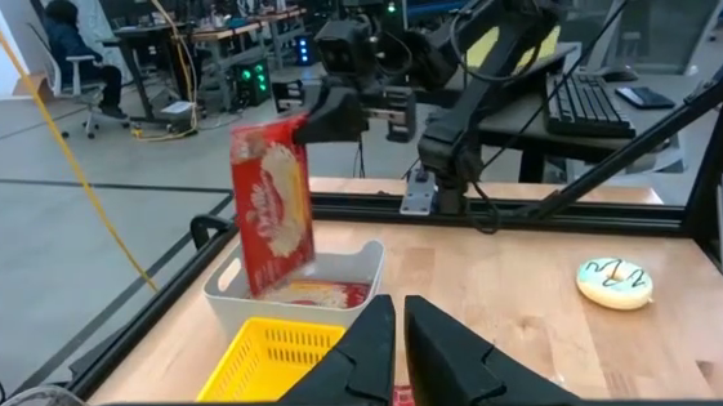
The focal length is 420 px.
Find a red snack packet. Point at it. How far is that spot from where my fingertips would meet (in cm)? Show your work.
Where the fingertips would meet: pixel (395, 309), depth: about 11.0 cm
Red snack packet: pixel (268, 160), depth: about 39.1 cm
Forward = object depth - fingertip depth = 39.1 - 11.0 = 28.1 cm
Right of the fingertips: about -9.2 cm
Down from the fingertips: about -9.0 cm
Distance = sqrt(forward^2 + right^2 + down^2) = sqrt(28.1^2 + (-9.2)^2 + (-9.0)^2) = 30.9 cm
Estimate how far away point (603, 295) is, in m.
0.50
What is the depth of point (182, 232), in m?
2.45
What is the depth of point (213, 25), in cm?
440.9
